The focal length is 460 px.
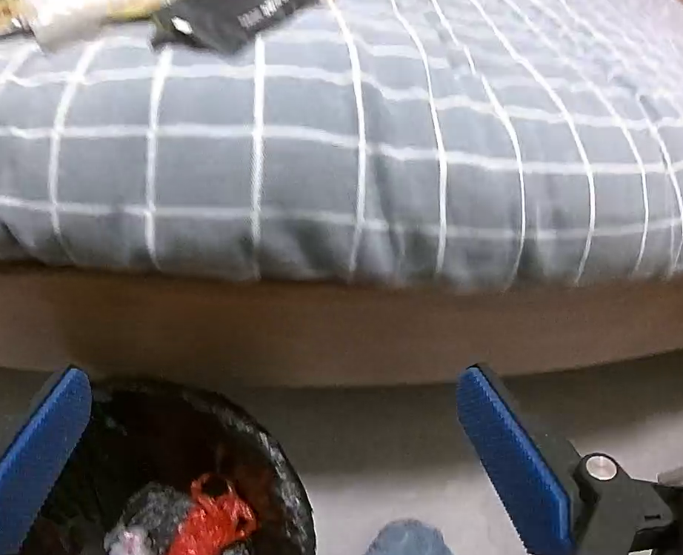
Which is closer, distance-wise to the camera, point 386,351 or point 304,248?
point 304,248

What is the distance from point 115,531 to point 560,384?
0.73 metres

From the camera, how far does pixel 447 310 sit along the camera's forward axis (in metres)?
0.31

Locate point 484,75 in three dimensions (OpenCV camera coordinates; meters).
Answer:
(0.094, -0.125, 0.261)

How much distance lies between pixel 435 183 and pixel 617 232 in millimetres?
126

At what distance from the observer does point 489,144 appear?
0.745ft

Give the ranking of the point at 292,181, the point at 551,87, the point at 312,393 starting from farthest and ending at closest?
the point at 312,393 > the point at 551,87 > the point at 292,181

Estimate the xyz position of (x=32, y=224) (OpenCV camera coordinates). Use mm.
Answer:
(-150, -24, 185)

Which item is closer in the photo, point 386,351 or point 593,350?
point 386,351

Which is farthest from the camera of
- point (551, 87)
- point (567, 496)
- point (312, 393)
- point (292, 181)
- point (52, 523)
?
point (312, 393)

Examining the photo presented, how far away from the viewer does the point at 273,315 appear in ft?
0.96

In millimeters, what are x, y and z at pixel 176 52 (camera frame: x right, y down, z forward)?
(-84, -118, 207)

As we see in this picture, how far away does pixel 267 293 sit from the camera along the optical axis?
272mm

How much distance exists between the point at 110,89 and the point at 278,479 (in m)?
0.31

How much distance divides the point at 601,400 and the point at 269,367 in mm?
675

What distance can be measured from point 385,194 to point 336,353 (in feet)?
0.56

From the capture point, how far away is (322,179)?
20.3 centimetres

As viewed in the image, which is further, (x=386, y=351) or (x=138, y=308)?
(x=386, y=351)

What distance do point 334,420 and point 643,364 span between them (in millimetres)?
650

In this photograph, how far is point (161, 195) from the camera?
0.19m

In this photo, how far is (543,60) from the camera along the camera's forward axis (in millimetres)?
294

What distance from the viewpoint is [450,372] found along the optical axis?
0.41 metres

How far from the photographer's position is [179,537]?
1.565ft
